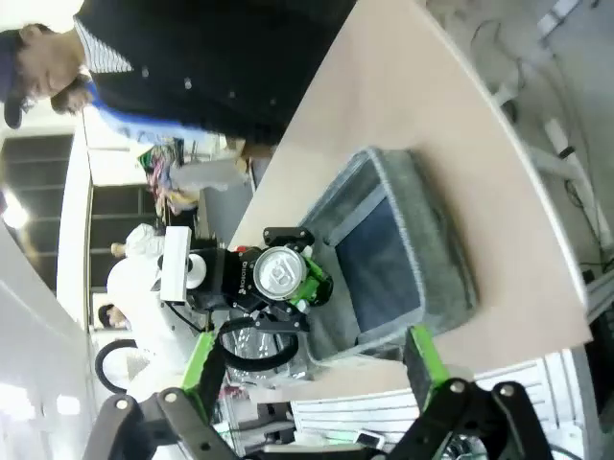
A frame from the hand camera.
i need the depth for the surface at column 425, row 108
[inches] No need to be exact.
16 in

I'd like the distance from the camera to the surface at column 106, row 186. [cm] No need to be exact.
620 cm

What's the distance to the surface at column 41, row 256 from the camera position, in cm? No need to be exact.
502 cm

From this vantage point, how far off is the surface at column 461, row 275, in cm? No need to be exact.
35 cm

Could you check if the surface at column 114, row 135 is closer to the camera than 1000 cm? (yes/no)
Yes

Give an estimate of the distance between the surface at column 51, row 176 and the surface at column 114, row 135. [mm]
2228 mm

